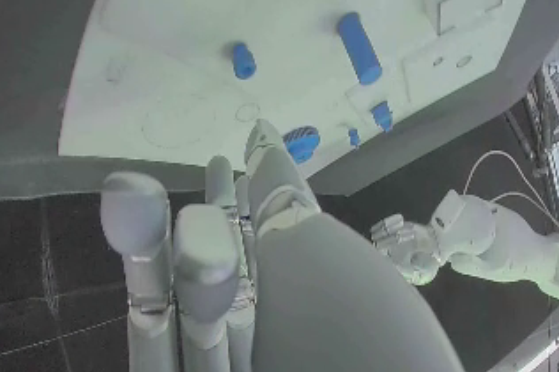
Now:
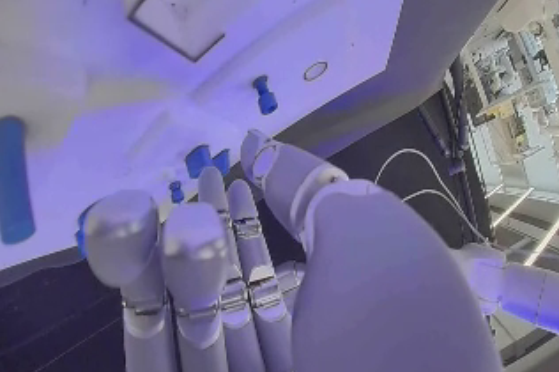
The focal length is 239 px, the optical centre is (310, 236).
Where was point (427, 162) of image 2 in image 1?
[513, 163]
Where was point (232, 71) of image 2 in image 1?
[429, 50]
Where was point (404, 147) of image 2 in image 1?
[493, 149]
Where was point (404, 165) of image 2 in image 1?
[493, 166]
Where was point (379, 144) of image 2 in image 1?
[472, 144]
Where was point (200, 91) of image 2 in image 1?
[409, 58]
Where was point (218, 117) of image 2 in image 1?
[404, 82]
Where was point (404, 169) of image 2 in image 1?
[493, 169]
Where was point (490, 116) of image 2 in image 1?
out of view
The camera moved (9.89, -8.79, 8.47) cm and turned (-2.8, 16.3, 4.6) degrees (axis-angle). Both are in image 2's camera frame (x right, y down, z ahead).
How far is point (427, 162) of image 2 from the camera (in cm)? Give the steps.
In image 1: (513, 163)
Lens distortion: too large to triangulate
Estimated depth ≈ 66.4 cm
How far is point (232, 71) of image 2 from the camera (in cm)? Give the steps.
In image 1: (429, 50)
Lens distortion: too large to triangulate
Estimated depth ≈ 13.3 cm
